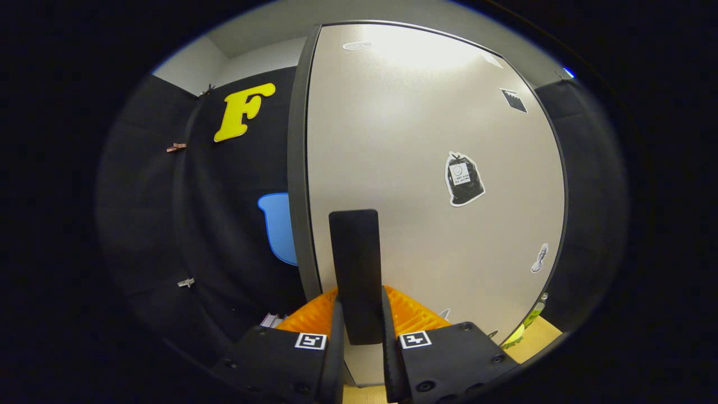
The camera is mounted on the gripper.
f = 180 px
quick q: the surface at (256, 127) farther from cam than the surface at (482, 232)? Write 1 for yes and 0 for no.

1

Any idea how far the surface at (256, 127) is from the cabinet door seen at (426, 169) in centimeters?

68.6

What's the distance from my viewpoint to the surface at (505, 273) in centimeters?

15.8

